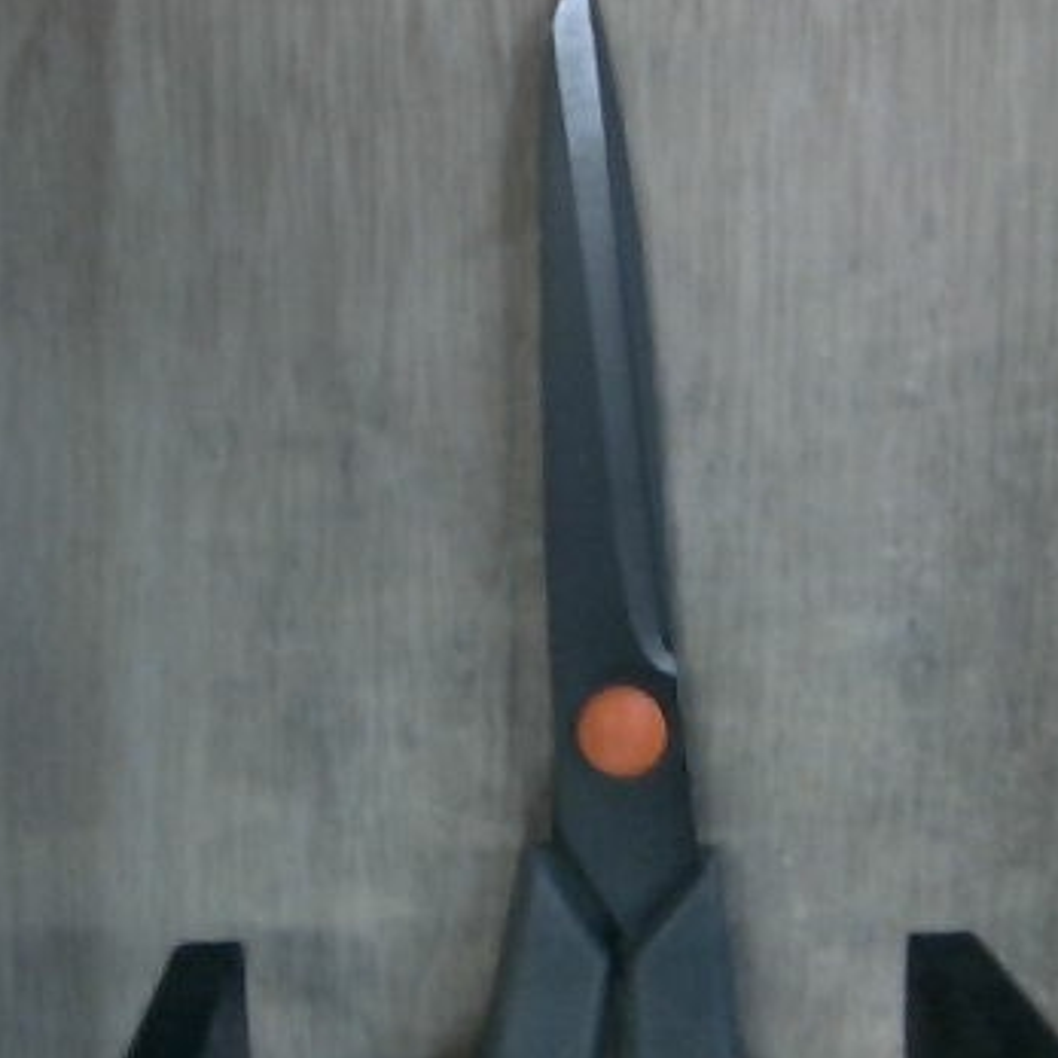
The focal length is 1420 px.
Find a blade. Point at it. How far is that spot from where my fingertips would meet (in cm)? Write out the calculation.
Where the fingertips would meet: pixel (568, 993), depth ≈ 16.0 cm
Blade: pixel (623, 821), depth ≈ 16.1 cm
Forward = object depth − fingertip depth = 16.1 − 16.0 = 0.1 cm
Right of the fingertips ≈ 0.6 cm
Down from the fingertips ≈ -1.9 cm
Total distance = √(forward² + right² + down²) = √(0.1² + 0.6² + (-1.9)²) = 2.0 cm
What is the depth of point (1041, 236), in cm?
15.5
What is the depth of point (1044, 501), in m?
0.160
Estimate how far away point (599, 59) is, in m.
0.151
